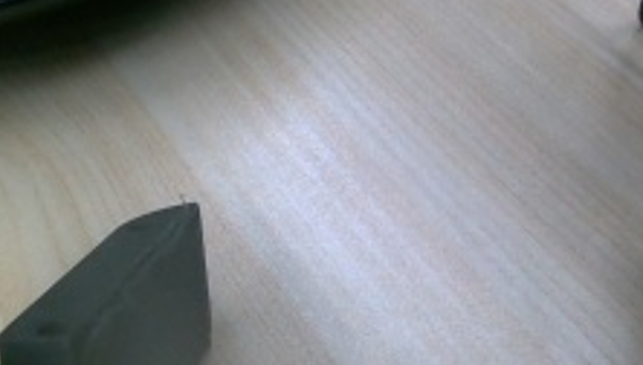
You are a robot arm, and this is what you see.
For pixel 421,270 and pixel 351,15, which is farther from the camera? Pixel 351,15 is the more distant one.
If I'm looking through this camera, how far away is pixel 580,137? 0.117m.
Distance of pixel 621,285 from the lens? Around 0.101m.
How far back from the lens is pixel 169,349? The camera is 0.078m from pixel 169,349.
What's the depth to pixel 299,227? Its depth is about 0.114m.
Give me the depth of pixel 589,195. Maybe 0.111m.
